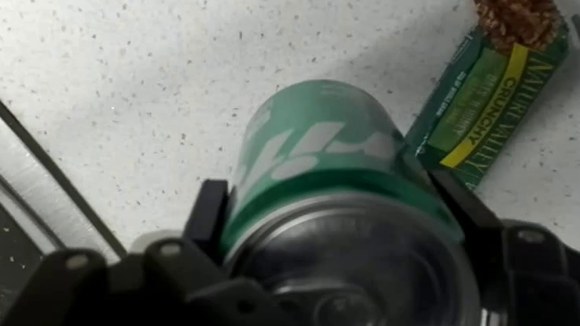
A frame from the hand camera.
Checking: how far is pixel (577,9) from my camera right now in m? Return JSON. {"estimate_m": 0.291}
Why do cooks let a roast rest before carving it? To keep it juicy
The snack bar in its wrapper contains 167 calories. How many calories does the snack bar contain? 167 calories
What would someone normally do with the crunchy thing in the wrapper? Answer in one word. Eat
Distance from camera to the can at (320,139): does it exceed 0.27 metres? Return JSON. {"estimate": false}
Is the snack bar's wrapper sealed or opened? Opened
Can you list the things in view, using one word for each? Can, bar, wrapper, gripper, countertop
